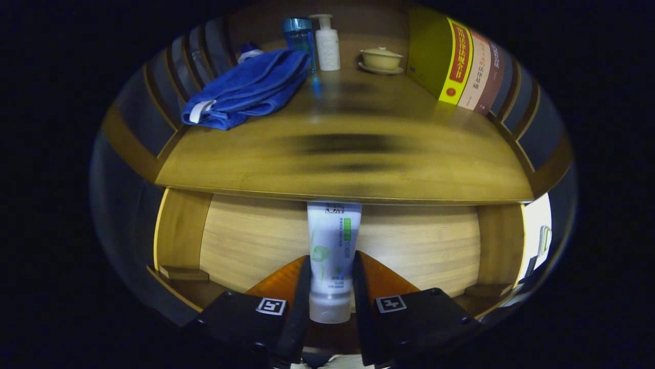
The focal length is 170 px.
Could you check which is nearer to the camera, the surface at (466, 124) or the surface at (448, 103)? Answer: It looks like the surface at (466, 124) is nearer.
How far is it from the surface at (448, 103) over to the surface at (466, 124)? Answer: About 7.1 cm, straight-line.
